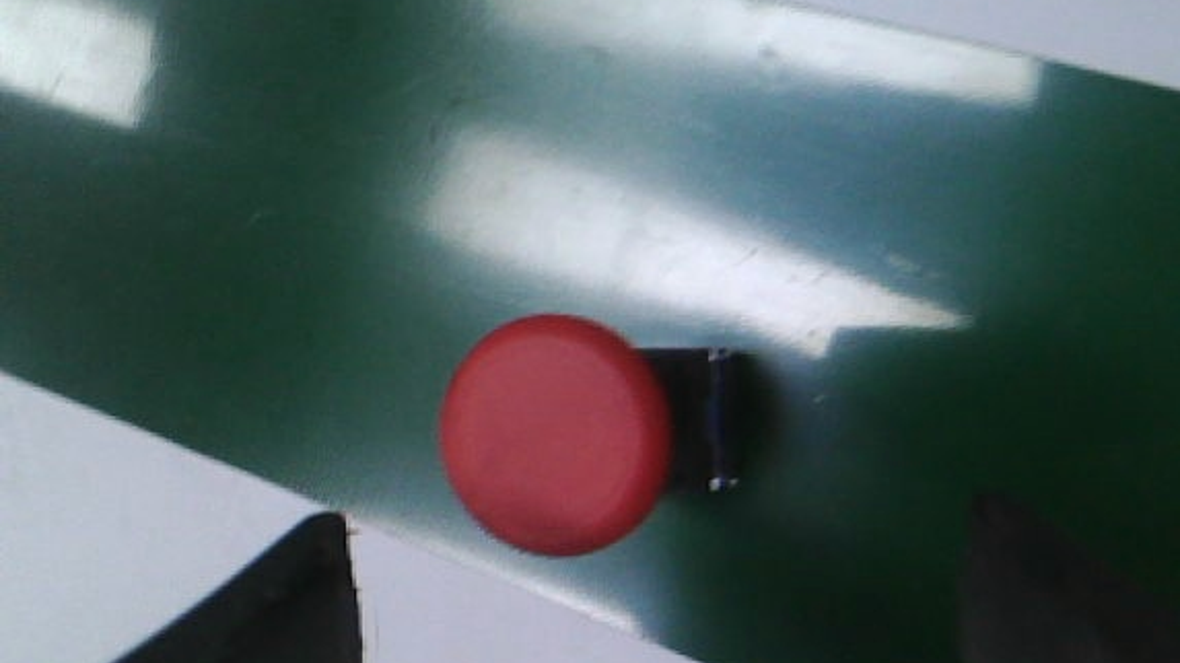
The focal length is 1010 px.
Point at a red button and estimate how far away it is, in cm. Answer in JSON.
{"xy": [557, 431], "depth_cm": 13.9}
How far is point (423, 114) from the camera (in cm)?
24.6
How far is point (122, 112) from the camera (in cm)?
26.9
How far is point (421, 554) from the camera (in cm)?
31.8
